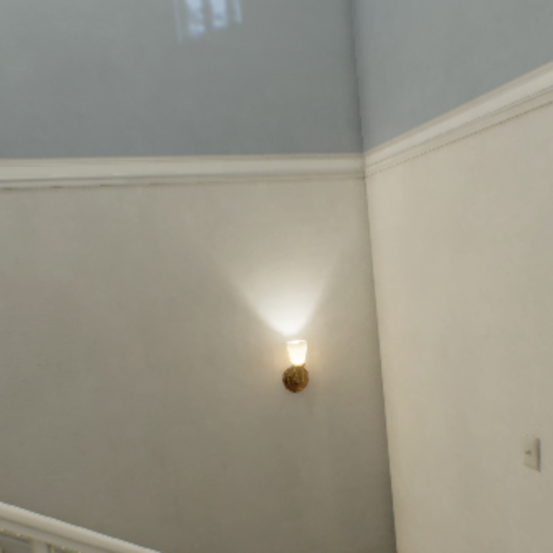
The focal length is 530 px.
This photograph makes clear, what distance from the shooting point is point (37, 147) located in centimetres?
247

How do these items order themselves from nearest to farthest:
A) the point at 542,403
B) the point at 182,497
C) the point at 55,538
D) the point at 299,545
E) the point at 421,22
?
the point at 55,538 → the point at 542,403 → the point at 421,22 → the point at 182,497 → the point at 299,545

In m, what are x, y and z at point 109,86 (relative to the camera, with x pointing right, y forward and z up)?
(-0.74, 2.57, 0.84)

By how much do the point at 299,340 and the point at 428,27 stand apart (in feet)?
5.13

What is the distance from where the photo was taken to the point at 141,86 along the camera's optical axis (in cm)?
262

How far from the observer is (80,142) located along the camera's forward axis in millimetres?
2526

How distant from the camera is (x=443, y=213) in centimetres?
233

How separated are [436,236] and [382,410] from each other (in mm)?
1136

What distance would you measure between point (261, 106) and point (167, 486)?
1971 mm

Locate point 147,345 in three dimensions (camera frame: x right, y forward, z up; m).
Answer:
(-0.61, 2.59, -0.35)

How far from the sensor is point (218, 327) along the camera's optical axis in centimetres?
270

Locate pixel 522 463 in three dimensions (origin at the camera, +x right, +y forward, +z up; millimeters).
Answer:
(977, 1957, -743)

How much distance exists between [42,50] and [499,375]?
7.83ft

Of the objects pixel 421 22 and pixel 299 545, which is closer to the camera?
pixel 421 22

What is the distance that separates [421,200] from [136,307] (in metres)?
1.44

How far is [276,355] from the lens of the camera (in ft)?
9.15

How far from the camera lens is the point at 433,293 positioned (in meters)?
2.44

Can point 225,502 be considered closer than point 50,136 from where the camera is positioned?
No

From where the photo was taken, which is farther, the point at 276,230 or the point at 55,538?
the point at 276,230

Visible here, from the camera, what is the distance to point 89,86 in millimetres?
2548

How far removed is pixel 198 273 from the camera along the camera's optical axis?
268cm

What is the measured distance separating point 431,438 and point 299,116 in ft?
5.89

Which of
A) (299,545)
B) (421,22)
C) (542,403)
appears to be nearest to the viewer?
(542,403)
